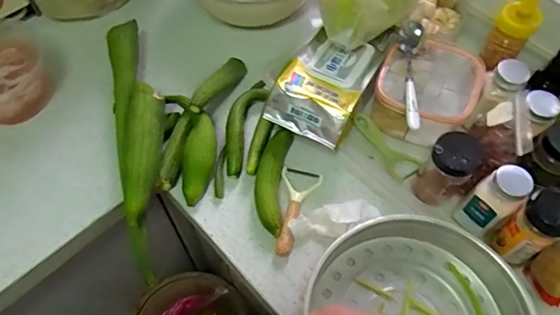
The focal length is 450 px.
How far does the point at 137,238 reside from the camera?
596mm

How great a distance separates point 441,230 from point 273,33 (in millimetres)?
459

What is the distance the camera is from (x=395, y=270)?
2.070 feet

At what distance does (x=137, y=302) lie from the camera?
40.44 inches

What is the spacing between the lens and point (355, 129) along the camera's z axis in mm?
718

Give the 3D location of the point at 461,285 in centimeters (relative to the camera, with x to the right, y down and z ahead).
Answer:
(23.6, 16.8, 60.6)

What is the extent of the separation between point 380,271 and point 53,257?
465mm

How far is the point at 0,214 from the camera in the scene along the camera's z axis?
65.1 cm

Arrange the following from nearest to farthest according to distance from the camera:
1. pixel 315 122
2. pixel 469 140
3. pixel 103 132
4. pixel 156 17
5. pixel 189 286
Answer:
pixel 469 140, pixel 315 122, pixel 103 132, pixel 156 17, pixel 189 286

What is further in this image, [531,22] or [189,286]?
[189,286]

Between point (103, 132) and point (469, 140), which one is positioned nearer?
point (469, 140)

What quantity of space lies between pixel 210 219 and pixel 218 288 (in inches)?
19.64

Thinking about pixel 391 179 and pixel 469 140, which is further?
pixel 391 179

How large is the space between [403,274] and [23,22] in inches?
31.66

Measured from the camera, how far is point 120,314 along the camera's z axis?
1005mm

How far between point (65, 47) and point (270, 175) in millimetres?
440

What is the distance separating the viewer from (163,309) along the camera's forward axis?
1105 millimetres

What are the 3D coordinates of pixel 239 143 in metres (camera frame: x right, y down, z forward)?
(-0.062, -0.020, 0.676)

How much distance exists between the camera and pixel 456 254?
591 mm

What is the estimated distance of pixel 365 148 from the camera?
714mm

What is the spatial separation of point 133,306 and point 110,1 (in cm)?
67.1

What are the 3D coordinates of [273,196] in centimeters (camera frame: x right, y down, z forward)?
(-1.1, 5.5, 62.9)

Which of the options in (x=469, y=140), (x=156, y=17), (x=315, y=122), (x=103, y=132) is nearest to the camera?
(x=469, y=140)
